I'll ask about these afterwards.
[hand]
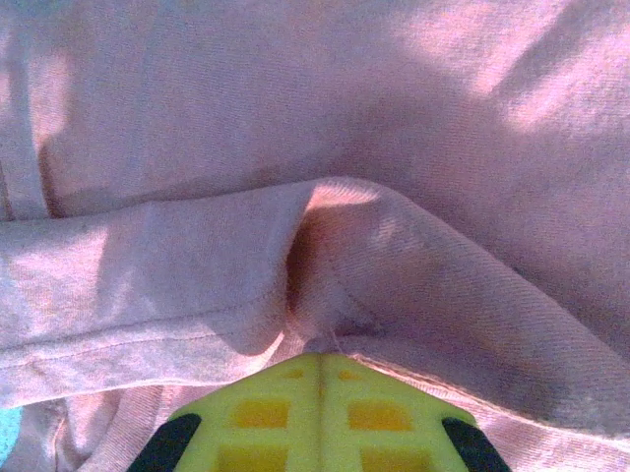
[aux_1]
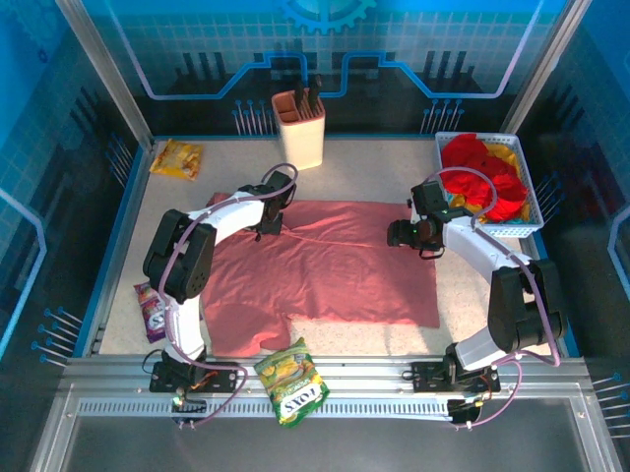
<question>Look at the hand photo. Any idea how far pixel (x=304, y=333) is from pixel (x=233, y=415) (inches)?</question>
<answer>About 1.7 inches</answer>
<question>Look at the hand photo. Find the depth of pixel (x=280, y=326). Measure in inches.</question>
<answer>About 4.0 inches</answer>
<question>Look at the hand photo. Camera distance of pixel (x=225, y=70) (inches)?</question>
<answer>About 4.9 inches</answer>
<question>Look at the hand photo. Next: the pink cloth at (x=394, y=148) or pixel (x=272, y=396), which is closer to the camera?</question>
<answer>Pixel (x=272, y=396)</answer>
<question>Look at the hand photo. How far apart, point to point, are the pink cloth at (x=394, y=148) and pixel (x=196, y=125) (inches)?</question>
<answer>About 2.6 inches</answer>
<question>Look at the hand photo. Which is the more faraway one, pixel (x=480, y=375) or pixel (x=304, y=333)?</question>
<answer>Pixel (x=304, y=333)</answer>
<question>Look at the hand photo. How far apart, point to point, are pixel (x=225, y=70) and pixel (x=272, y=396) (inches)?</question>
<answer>About 4.0 inches</answer>
